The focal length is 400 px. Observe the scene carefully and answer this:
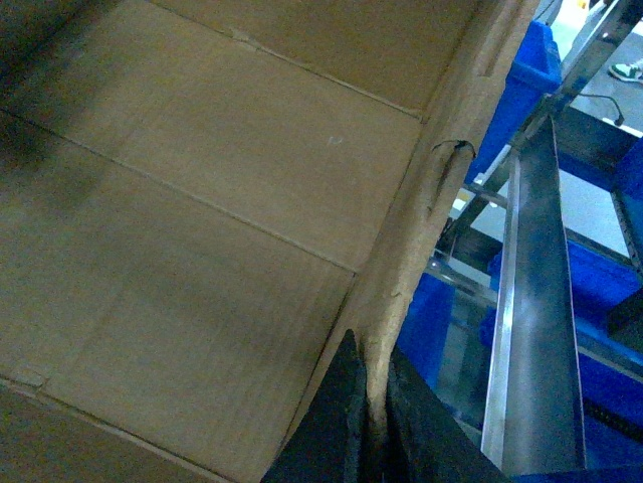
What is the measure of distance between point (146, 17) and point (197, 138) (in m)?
0.133

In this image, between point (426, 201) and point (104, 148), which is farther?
point (104, 148)

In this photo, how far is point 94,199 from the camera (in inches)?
10.73

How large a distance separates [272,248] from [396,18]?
7.17 inches

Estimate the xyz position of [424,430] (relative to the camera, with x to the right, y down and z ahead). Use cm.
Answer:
(1.6, 3.1, 6.8)

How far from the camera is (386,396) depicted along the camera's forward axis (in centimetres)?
7.8

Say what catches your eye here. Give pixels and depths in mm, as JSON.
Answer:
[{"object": "sloped bar", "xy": [538, 303], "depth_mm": 439}]

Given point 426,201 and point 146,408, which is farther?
point 146,408

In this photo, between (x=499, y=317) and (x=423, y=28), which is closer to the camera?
(x=423, y=28)

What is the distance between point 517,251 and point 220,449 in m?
0.477

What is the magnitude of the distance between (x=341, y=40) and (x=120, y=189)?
0.650 ft

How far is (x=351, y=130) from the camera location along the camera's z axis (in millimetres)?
322

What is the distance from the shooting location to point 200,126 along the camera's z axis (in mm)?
306

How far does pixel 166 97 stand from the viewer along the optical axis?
1.025 ft

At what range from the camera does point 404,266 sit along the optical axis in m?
0.092

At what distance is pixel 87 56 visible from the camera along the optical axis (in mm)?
318

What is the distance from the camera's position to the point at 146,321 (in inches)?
9.75

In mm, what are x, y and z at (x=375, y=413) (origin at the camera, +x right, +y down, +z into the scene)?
(9, 33, 80)
